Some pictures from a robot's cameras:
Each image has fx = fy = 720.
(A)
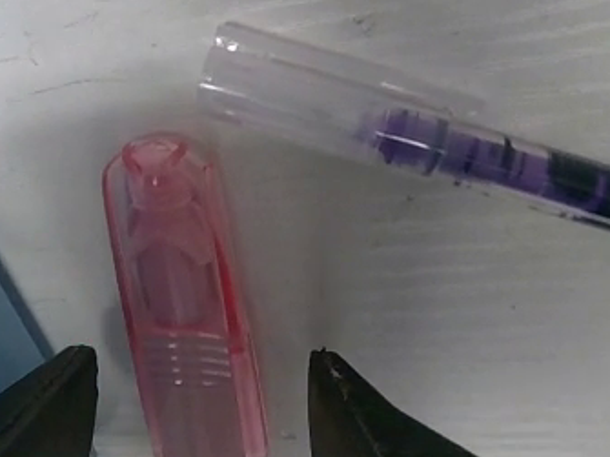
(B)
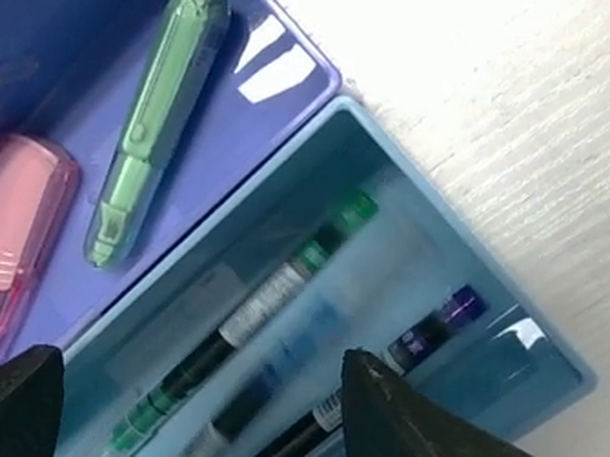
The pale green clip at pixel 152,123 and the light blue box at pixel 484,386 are 11.0 cm apart.
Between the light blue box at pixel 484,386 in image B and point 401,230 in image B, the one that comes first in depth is the light blue box at pixel 484,386 in image B.
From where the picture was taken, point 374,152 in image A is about 12.4 cm away.
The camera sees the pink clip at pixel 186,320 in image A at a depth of 13.8 cm.
